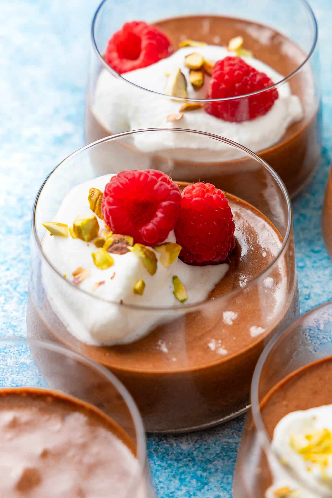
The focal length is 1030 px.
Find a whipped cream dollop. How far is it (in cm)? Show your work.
Location: (156, 109)
Opposite edges: (93, 100), (301, 118)
Size in the image = √((301 − 93)² + (118 − 100)²) = 209 px
Actual size ≈ 6.9 cm
Distance = focal length × actual size / size in the image = 1030 × 6.9 / 209 = 34.0 cm
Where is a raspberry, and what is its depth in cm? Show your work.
Location: (204, 225)
Opposite edges: (201, 183), (206, 263)
Size in the image = √((206 − 201)² + (263 − 183)²) = 80 px
Actual size ≈ 2.3 cm
Distance = focal length × actual size / size in the image = 1030 × 2.3 / 80 = 29.6 cm
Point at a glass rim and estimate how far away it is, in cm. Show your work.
Location: (168, 130)
Opposite edges: (31, 223), (292, 214)
Size in the image = √((292 − 31)² + (223 − 214)²) = 261 px
Actual size ≈ 7.4 cm
Distance = focal length × actual size / size in the image = 1030 × 7.4 / 261 = 29.2 cm
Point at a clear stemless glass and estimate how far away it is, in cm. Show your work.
Location: (179, 332)
Opposite edges: (159, 131), (196, 427)
Size in the image = √((196 − 159)² + (427 − 131)²) = 298 px
Actual size ≈ 8.2 cm
Distance = focal length × actual size / size in the image = 1030 × 8.2 / 298 = 28.3 cm
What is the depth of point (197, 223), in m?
0.286
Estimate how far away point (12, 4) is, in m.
0.455
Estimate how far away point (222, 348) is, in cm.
27.5
